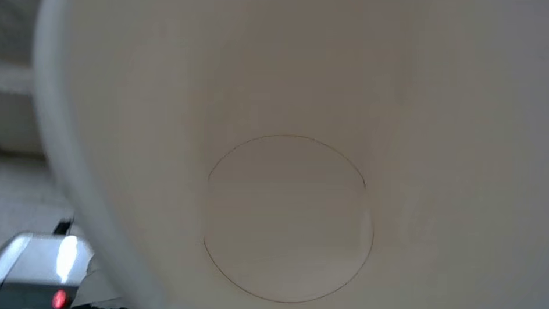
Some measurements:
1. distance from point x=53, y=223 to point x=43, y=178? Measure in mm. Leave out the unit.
140
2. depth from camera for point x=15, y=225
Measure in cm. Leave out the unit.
98.2
